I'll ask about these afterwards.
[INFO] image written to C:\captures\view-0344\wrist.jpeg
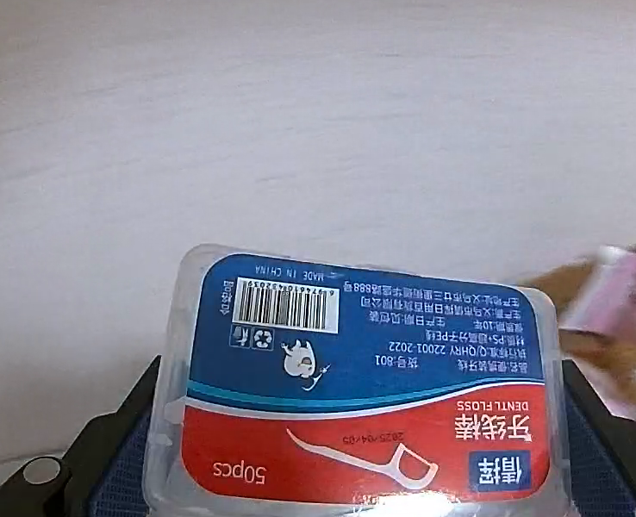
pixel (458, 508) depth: 8.3 centimetres
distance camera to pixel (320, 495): 8.2 centimetres
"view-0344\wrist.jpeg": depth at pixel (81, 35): 16.2 centimetres
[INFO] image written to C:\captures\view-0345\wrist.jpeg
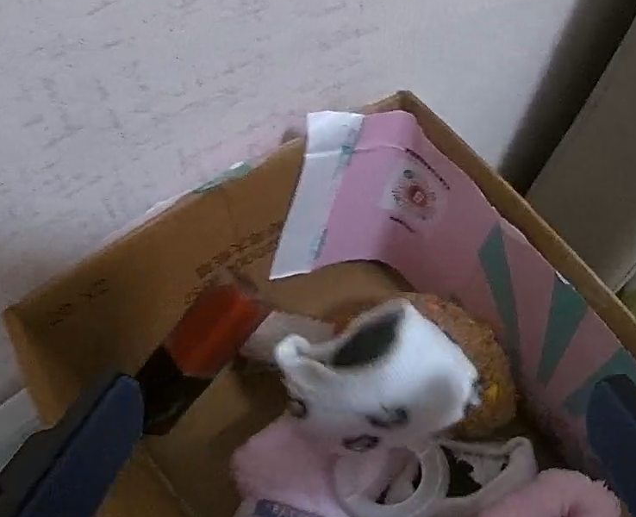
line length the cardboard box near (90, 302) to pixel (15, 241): 3.5 centimetres
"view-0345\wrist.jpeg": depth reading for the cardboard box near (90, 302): 17.5 centimetres
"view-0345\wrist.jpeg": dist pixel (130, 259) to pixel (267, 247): 5.8 centimetres
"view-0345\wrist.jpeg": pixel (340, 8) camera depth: 17.9 centimetres
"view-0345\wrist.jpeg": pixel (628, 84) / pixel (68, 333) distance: 36.2 centimetres
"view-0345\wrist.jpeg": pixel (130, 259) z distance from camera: 17.7 centimetres
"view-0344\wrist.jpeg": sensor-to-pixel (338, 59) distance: 20.5 centimetres
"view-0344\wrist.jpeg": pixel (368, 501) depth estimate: 8.2 centimetres
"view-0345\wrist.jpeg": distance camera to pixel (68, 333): 17.6 centimetres
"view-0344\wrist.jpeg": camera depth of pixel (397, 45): 20.8 centimetres
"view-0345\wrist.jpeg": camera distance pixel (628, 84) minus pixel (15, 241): 15.1 centimetres
